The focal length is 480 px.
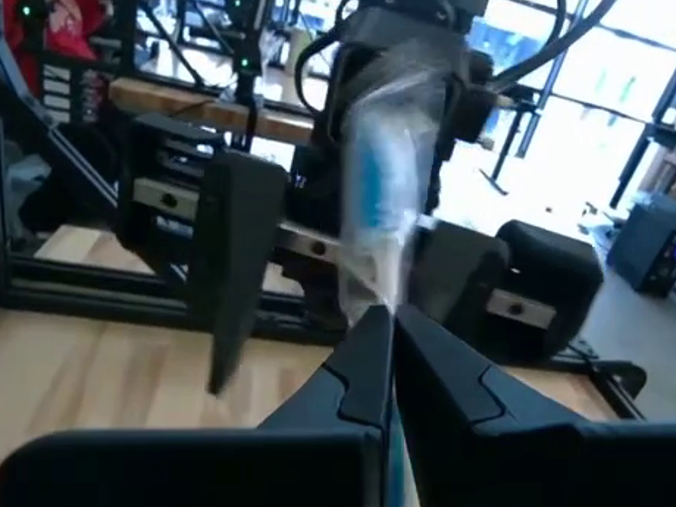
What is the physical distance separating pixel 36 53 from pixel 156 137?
149.5 cm

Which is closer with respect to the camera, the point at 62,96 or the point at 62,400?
the point at 62,400

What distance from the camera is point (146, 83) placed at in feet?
4.63

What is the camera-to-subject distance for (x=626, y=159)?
4167mm

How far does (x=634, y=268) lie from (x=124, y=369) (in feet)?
11.00

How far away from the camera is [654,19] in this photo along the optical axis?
3850mm

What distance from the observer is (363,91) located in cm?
16.8

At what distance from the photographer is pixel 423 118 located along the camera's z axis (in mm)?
164

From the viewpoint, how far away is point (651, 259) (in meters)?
2.92

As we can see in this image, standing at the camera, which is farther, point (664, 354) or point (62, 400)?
point (664, 354)

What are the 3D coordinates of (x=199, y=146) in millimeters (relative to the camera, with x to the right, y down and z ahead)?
(-52, -40, 181)

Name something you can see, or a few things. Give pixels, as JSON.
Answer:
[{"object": "wrapped toothbrush", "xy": [379, 196]}]

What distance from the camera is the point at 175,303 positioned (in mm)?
540

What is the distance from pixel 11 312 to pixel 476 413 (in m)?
0.55

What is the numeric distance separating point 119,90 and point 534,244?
4.665ft

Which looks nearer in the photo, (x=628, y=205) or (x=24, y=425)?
(x=24, y=425)

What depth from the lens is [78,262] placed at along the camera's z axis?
571mm

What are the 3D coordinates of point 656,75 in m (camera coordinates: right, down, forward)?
(2.744, -1.532, 3.964)
